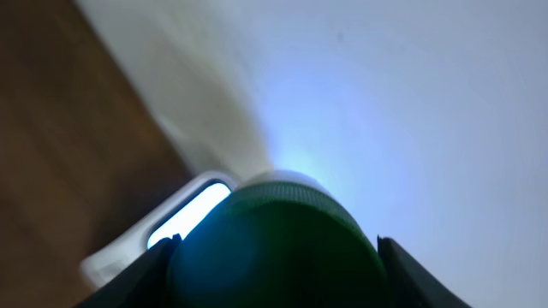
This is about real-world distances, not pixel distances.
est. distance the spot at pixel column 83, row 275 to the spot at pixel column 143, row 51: 22.2 centimetres
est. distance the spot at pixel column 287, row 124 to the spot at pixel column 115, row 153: 17.9 centimetres
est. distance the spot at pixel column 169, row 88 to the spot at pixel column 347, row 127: 19.3 centimetres
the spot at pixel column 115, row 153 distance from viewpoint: 28.3 centimetres
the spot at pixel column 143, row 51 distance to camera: 29.5 centimetres
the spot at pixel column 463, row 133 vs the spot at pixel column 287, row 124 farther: The spot at pixel column 287, row 124
